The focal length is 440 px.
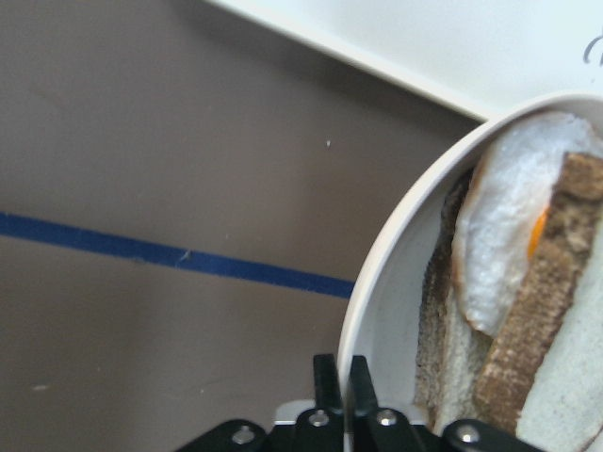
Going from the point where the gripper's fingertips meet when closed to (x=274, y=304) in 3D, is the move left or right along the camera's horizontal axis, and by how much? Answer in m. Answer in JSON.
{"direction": "left", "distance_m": 0.029}

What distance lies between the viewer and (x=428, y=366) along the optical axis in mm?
184

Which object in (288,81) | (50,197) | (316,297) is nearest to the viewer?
(50,197)

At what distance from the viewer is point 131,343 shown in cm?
23.4

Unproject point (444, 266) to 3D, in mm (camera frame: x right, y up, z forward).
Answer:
(57, -16, 177)

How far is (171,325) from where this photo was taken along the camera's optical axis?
238 millimetres

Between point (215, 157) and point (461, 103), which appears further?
point (461, 103)

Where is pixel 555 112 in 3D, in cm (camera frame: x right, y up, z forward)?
(9.4, 4.3, 16.4)

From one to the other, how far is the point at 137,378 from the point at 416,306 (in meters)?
0.15

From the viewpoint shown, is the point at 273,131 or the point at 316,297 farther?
the point at 316,297

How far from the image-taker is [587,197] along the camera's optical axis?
0.496 ft

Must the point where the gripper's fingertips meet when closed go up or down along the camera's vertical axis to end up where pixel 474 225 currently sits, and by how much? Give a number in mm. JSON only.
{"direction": "up", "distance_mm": 58}

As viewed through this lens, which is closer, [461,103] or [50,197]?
[50,197]

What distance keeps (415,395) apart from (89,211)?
17.7 cm

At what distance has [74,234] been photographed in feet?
0.71

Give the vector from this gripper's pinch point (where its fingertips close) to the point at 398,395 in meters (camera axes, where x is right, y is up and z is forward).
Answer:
(0.030, -0.019, 0.038)

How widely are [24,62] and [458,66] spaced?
8.89 inches

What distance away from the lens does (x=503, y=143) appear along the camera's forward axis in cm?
15.8

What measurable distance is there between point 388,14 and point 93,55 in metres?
0.15

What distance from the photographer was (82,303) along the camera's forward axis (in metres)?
0.22

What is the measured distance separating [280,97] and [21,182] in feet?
0.43

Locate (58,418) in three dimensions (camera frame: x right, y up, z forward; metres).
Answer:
(-0.130, -0.101, 0.230)

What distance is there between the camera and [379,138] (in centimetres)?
25.2

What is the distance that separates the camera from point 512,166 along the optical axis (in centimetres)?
15.7

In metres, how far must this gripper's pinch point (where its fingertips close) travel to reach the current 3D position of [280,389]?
0.12

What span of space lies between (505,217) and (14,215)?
0.21 m

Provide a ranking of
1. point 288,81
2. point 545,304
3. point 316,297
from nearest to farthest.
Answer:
point 545,304
point 288,81
point 316,297
